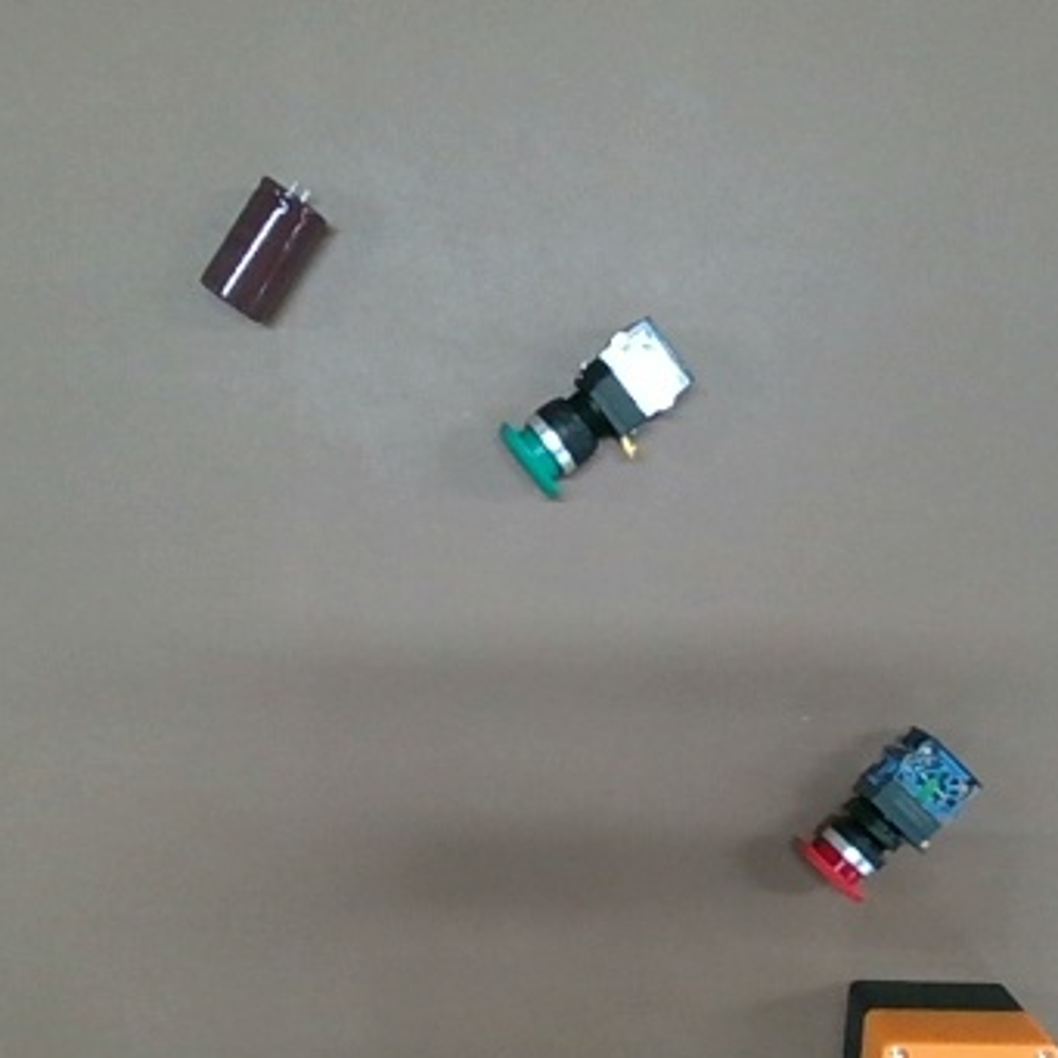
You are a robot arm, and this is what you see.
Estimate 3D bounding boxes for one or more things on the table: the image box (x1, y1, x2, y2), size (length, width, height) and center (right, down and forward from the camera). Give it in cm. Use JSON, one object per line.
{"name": "dark brown cylinder", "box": [202, 177, 329, 323], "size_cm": [5.2, 3.2, 2.4], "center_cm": [-10.7, -11.3, 51.9]}

